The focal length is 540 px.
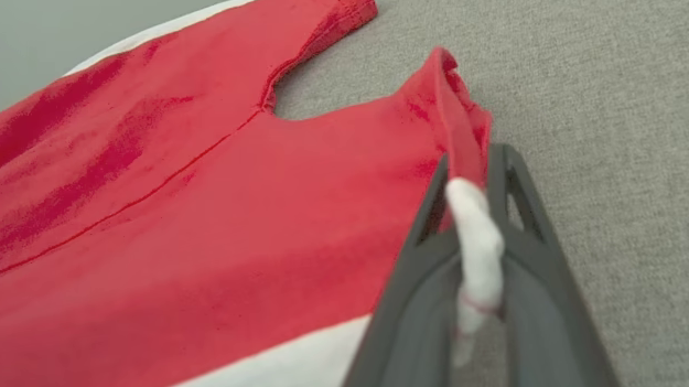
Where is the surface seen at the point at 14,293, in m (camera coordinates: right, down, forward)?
(-0.118, 0.035, 0.230)

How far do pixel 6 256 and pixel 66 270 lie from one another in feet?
0.178

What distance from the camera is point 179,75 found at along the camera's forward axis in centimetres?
30.0

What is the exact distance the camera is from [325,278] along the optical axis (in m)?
0.167

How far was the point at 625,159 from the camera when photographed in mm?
166

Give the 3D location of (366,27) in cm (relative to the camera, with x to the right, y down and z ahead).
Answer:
(1.1, -9.1, 29.7)

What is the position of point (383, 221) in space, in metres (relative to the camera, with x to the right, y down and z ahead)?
(0.012, 0.008, 0.167)

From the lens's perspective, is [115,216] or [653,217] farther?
[115,216]

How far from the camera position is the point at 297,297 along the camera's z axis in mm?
169

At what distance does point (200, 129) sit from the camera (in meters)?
0.273

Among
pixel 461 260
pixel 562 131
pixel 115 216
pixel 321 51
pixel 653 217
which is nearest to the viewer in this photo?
pixel 461 260

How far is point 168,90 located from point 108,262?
10.8 cm

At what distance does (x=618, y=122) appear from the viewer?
17.5cm

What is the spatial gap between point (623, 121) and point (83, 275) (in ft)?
0.649

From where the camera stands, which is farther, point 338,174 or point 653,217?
point 338,174

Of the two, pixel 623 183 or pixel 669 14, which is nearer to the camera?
pixel 623 183

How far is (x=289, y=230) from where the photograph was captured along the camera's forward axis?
0.607 ft

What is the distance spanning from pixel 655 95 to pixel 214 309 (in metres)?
0.161

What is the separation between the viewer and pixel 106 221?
0.255 metres

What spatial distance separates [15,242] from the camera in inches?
10.62

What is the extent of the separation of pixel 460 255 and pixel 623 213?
102 mm

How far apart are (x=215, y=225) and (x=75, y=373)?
5.7 cm

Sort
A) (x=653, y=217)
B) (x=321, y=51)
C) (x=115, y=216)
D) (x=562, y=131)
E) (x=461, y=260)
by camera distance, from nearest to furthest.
(x=461, y=260)
(x=653, y=217)
(x=562, y=131)
(x=115, y=216)
(x=321, y=51)
